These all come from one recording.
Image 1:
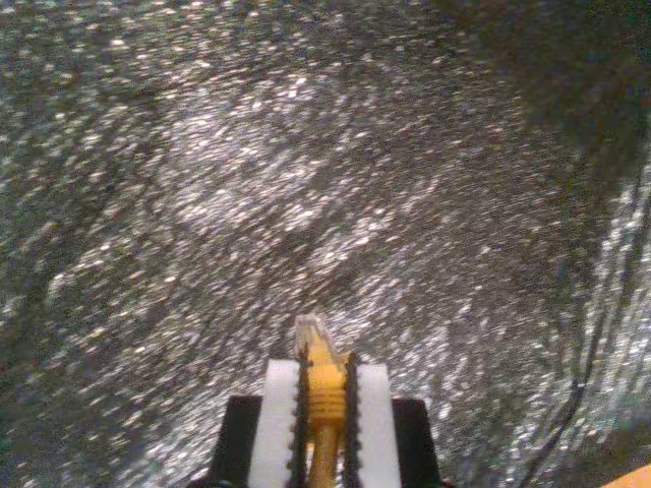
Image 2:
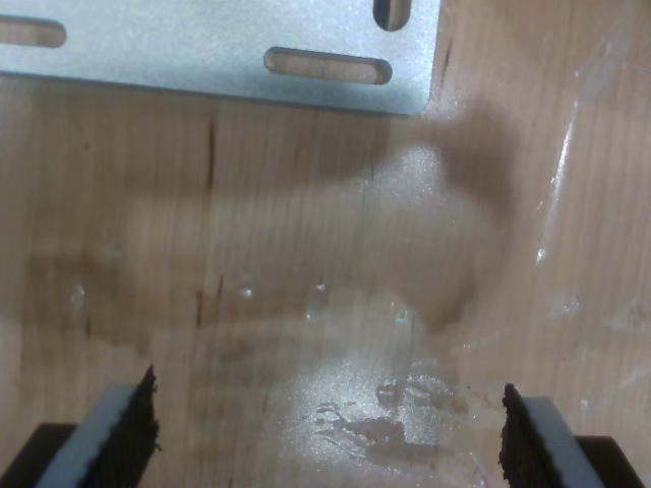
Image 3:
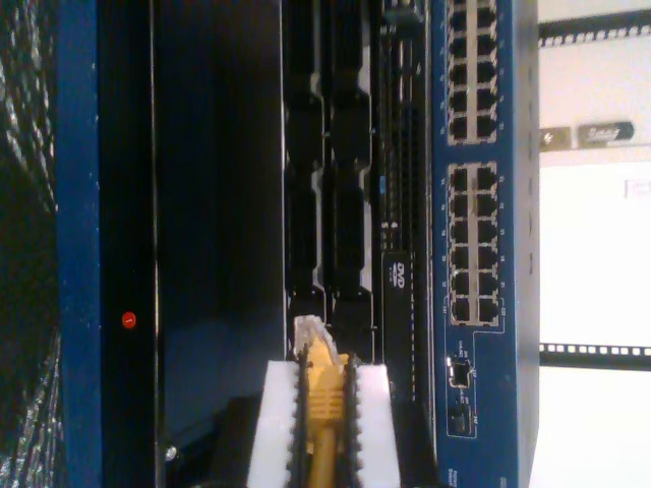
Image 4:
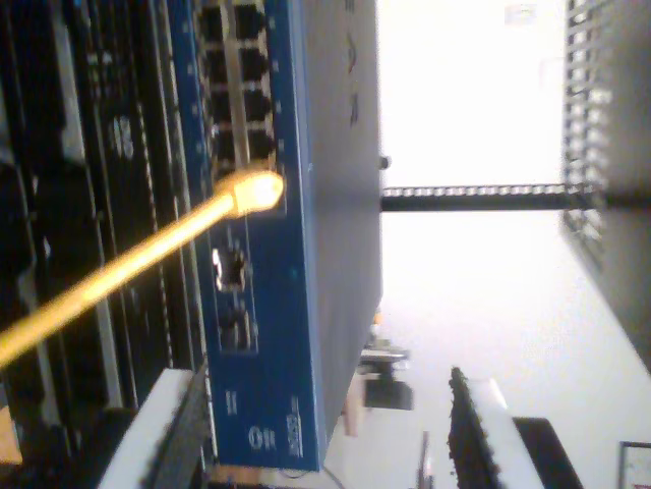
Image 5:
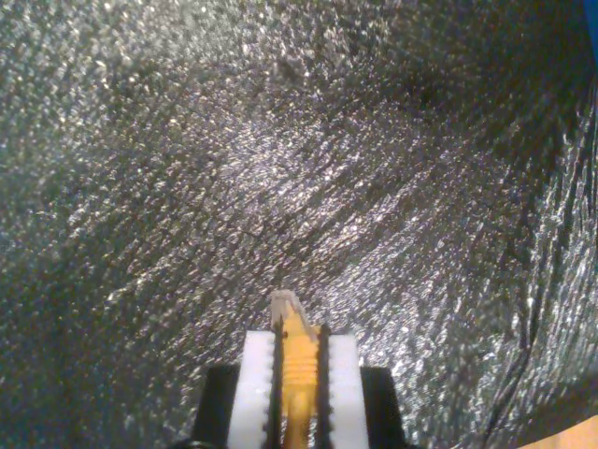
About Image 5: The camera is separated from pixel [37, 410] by 29.7 cm.
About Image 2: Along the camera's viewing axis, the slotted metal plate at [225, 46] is 14.8 cm out.
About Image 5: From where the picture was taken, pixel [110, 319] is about 29.7 cm away.
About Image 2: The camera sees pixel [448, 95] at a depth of 16.1 cm.
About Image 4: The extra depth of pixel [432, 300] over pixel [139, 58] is 258.0 cm.
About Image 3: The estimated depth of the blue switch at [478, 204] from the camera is 33.6 cm.
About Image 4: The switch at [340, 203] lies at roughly 29.4 cm from the camera.
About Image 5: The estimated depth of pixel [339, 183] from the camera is 30.7 cm.
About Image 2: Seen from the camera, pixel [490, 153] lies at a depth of 16.5 cm.
